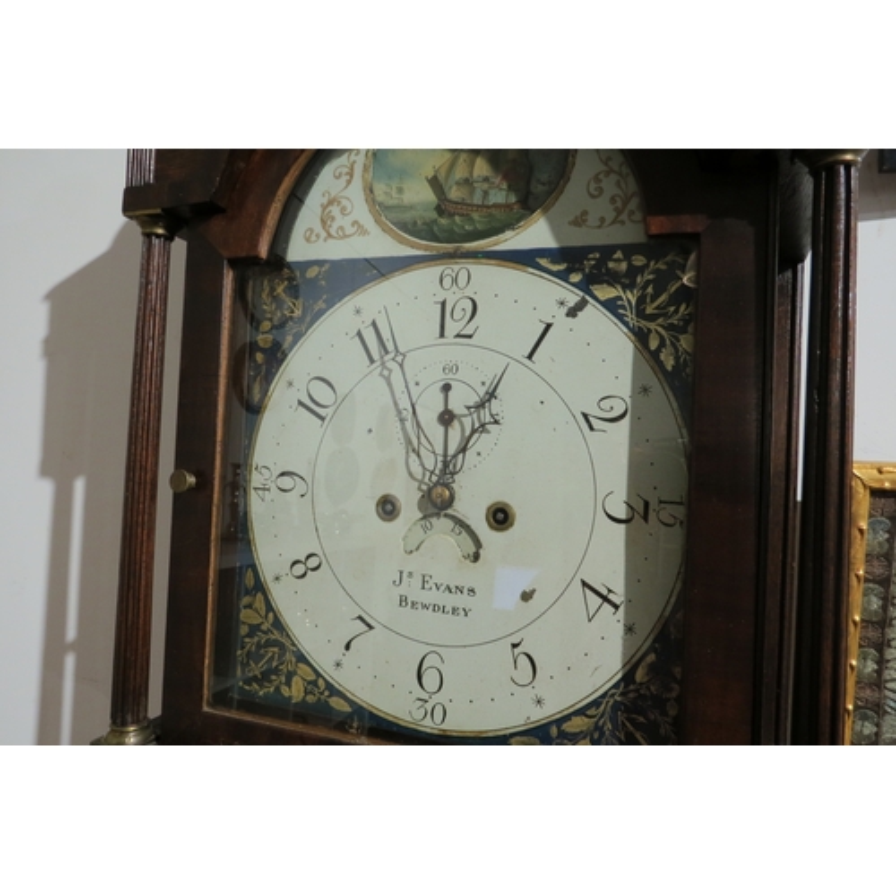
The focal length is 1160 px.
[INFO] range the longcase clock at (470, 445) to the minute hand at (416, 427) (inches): 1.7
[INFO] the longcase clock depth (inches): 33.3
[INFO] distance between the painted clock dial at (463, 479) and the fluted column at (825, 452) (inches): 10.1
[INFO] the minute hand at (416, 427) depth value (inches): 33.8
